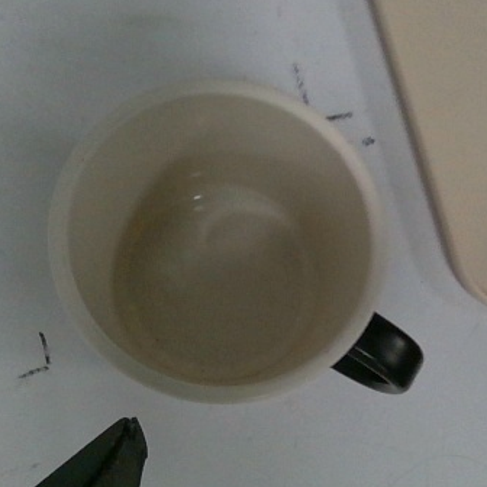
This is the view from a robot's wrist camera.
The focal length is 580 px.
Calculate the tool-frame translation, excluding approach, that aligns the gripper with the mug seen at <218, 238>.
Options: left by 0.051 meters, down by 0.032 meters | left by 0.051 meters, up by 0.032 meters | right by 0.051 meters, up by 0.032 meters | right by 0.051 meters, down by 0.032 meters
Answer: left by 0.051 meters, down by 0.032 meters
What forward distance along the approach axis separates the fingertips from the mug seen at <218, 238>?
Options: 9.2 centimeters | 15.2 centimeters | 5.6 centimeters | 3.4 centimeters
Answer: 15.2 centimeters
